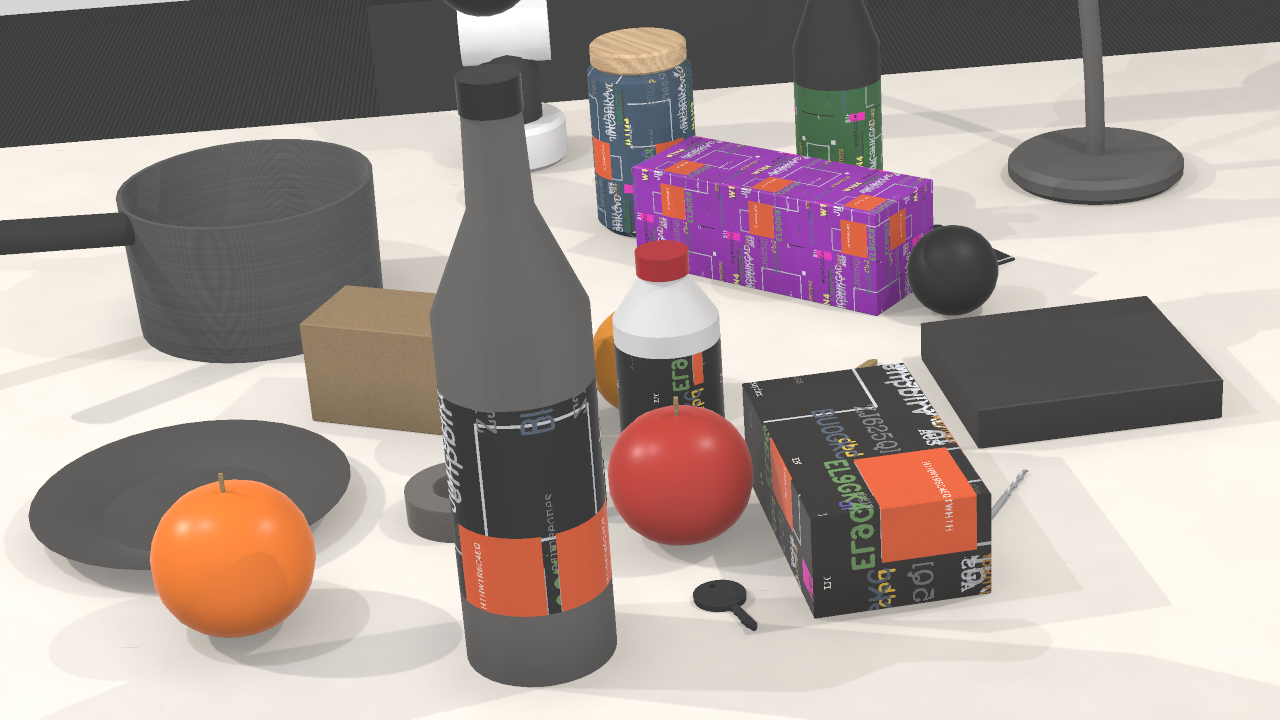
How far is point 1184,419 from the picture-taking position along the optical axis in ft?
4.466

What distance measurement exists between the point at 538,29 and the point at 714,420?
2.008 feet

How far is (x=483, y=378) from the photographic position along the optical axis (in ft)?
3.550

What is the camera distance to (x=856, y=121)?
160.3cm

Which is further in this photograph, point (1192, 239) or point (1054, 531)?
point (1192, 239)

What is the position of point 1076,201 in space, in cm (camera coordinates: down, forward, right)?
(-11.4, 168.4, 31.3)

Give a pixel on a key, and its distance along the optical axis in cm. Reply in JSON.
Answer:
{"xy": [724, 599], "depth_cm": 120.8}

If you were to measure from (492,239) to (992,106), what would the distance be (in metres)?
0.907

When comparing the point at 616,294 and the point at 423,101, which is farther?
the point at 423,101

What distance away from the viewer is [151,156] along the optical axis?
1.917m

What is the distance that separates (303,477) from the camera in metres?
1.351

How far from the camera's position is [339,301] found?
4.725ft

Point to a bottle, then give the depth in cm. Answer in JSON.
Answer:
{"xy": [666, 337], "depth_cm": 129.7}

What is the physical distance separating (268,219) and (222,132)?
32.6 centimetres

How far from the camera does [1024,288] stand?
1.556 metres

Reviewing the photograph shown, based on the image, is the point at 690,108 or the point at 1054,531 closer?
the point at 1054,531

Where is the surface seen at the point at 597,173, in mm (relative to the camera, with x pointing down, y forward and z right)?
(-133, 1681, -30)

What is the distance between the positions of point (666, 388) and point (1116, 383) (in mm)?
265

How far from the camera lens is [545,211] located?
5.721 ft
